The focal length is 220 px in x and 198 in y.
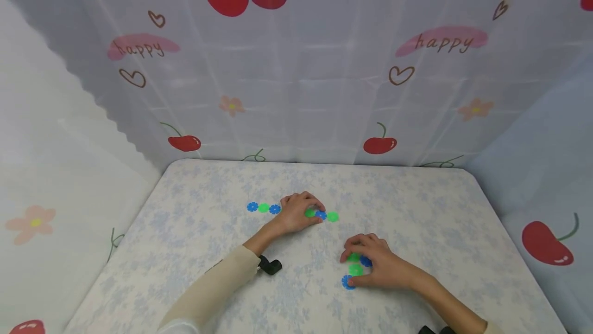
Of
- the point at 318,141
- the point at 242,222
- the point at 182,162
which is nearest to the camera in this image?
the point at 242,222

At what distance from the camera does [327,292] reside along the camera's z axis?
1.590 feet

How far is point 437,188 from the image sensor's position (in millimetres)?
658

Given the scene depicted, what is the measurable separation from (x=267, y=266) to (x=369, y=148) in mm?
467

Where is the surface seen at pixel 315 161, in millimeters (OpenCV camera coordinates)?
(70, -21, 744)

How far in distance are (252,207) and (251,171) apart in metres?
0.15

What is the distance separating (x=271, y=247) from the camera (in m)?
0.57

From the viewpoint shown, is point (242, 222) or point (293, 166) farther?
point (293, 166)

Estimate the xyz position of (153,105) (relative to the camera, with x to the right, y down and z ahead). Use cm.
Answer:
(-38.1, -18.4, 59.5)

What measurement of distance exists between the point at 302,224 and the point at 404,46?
1.549 ft

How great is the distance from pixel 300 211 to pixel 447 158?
0.51m

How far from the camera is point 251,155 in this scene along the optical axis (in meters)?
0.75

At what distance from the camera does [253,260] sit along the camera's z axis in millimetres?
466

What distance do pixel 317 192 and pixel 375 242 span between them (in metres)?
0.23

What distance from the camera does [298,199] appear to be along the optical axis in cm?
58.4

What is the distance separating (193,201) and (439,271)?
0.67 m

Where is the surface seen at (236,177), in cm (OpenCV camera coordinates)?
(-19.0, 3.9, 72.2)

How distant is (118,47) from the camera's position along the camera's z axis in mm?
468

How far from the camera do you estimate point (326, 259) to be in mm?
534

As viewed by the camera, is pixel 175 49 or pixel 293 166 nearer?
pixel 175 49

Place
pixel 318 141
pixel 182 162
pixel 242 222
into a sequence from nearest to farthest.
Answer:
pixel 242 222, pixel 318 141, pixel 182 162

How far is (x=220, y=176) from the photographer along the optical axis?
2.401 ft

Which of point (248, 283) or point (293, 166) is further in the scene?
point (293, 166)
